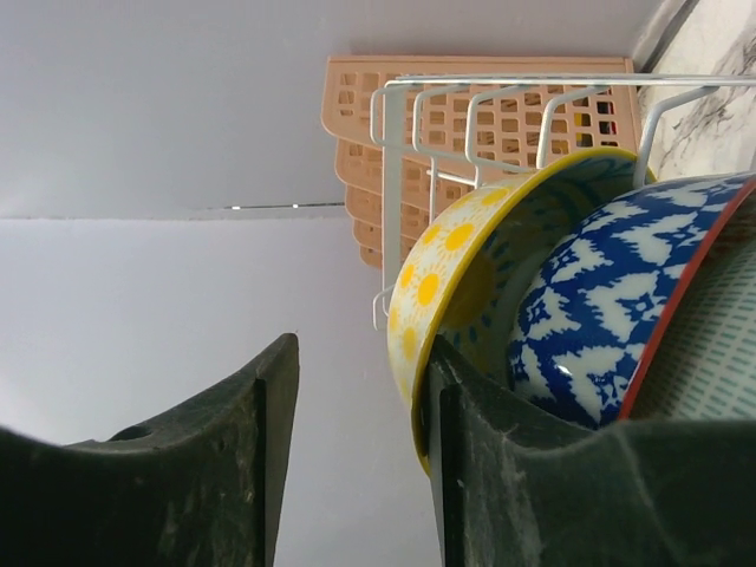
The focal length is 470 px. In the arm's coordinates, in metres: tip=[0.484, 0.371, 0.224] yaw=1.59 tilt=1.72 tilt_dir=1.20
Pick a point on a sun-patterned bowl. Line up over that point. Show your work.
Sun-patterned bowl: at (453, 286)
Going straight down, the gripper lands at: (394, 345)
Offset right in the picture ≈ -0.009 m, ignoring height (the point only appears right of the landing spot because of the viewpoint)
Offset up in the picture ≈ -0.028 m, ignoring height (the point only appears above the landing spot because of the viewpoint)
Picture right, in the arm's axes = (cos(yaw), sin(yaw)) = (cos(1.59), sin(1.59)) = (-0.019, 1.000)
Picture up, in the arm's axes = (-sin(yaw), cos(yaw)) = (-1.000, -0.019)
Move = offset right * picture right + offset up * picture up = -0.009 * (-0.019, 1.000) + (-0.028) * (-1.000, -0.019) = (0.028, -0.008) m
Goal = tip + move = (0.484, 0.371) + (0.028, -0.008) = (0.512, 0.363) m
Length of the move = sqrt(0.028^2 + (-0.008)^2) = 0.029 m
Lined up to begin with (within 0.02 m)? 0.029 >= 0.02, so no
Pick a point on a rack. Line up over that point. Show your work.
Rack: at (386, 117)
Going straight down, the gripper lands at: (394, 345)
Offset right in the picture ≈ 0.169 m
Offset up in the picture ≈ -0.042 m, ignoring height (the point only appears above the landing spot because of the viewpoint)
Picture right, in the arm's axes = (cos(yaw), sin(yaw)) = (cos(1.59), sin(1.59)) = (-0.019, 1.000)
Picture up, in the arm's axes = (-sin(yaw), cos(yaw)) = (-1.000, -0.019)
Move = offset right * picture right + offset up * picture up = 0.169 * (-0.019, 1.000) + (-0.042) * (-1.000, -0.019) = (0.039, 0.170) m
Goal = tip + move = (0.484, 0.371) + (0.039, 0.170) = (0.523, 0.541) m
Length of the move = sqrt(0.039^2 + 0.170^2) = 0.174 m
Lined up to begin with (within 0.02 m)? 0.174 >= 0.02, so no
